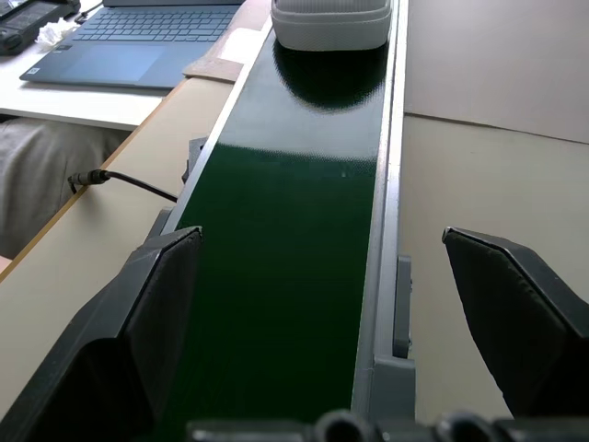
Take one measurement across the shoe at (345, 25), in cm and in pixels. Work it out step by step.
Real span ≈ 6.6 cm
Edge pixels: (272, 25), (387, 25)
Apparent span = 387 - 272 = 115 px
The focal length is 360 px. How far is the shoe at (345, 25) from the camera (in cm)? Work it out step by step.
Depth = focal length * real span / apparent span = 360 * 6.6 / 115 = 20.7 cm
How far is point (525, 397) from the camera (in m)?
0.07
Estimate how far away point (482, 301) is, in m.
0.08
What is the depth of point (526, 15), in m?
0.35
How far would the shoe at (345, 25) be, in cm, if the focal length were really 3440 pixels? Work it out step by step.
Depth = focal length * real span / apparent span = 3440 * 6.6 / 115 = 197.4 cm
